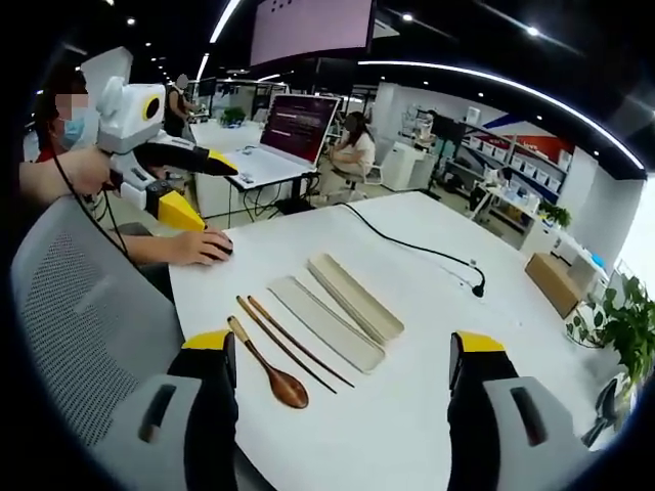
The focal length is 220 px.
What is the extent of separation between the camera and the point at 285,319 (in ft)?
1.085

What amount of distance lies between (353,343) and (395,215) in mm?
557

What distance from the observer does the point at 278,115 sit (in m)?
0.712

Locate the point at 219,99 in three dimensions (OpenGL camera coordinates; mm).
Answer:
(-2825, 3270, -3768)

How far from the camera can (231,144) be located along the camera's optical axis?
4.911 feet

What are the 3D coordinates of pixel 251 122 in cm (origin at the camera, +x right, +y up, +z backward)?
(-150.5, 198.6, -311.7)

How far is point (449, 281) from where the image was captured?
49.7 cm

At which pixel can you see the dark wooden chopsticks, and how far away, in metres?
(293, 341), 0.299 metres

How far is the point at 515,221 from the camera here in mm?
3202

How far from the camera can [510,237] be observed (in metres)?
2.736

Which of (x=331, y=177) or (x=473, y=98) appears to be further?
(x=473, y=98)

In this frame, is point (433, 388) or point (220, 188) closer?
point (433, 388)

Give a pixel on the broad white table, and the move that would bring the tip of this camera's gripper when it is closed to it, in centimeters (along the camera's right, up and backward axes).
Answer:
(430, 307), offset (18.0, -9.0, -28.3)

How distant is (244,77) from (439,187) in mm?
5460

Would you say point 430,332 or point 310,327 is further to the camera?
point 430,332

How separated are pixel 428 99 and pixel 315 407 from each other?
638.2cm

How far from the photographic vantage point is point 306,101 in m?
0.629

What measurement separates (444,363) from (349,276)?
0.248 meters

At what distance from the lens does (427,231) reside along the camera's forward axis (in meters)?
0.716
